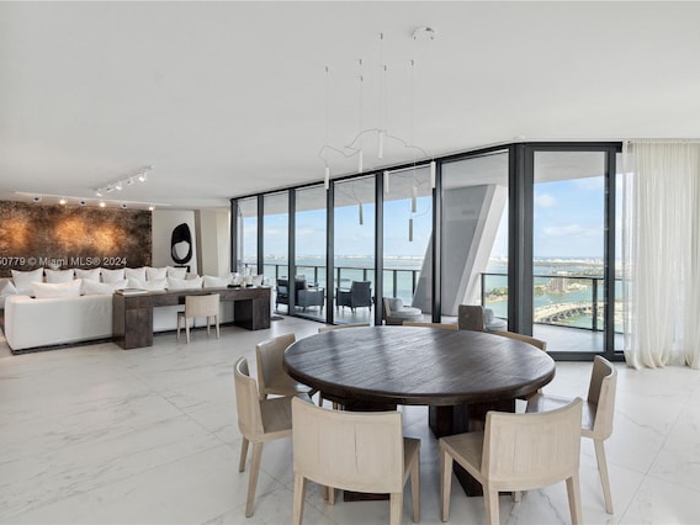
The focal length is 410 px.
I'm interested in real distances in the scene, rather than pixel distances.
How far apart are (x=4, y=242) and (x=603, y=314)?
13233mm

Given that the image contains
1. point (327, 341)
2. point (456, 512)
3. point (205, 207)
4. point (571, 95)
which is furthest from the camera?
point (205, 207)

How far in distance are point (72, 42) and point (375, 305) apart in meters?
5.17

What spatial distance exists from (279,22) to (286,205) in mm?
6493

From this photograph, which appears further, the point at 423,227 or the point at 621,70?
the point at 423,227

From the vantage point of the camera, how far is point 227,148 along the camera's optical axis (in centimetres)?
539

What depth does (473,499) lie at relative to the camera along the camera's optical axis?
217cm

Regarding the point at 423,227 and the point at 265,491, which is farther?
the point at 423,227

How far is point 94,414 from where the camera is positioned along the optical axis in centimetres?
336

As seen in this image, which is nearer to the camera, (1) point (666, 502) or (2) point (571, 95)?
(1) point (666, 502)

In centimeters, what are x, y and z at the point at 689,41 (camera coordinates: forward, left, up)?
(245, -212, 138)

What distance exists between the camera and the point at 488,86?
10.5 feet

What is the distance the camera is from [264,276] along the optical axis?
9.09 meters

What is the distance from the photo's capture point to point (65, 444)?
112 inches

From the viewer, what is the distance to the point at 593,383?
7.74ft

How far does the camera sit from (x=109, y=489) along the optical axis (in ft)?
7.57

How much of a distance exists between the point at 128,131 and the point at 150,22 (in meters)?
2.55

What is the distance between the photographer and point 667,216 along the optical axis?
15.0 ft

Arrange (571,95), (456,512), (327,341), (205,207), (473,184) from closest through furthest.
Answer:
(456,512) → (327,341) → (571,95) → (473,184) → (205,207)

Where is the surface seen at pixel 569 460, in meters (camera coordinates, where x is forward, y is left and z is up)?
(1.68, -0.93, -0.83)

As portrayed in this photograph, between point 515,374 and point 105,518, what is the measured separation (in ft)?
7.11

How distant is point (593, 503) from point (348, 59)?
3065 millimetres

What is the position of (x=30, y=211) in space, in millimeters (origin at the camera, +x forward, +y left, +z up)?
(10963, 8401, 1347)
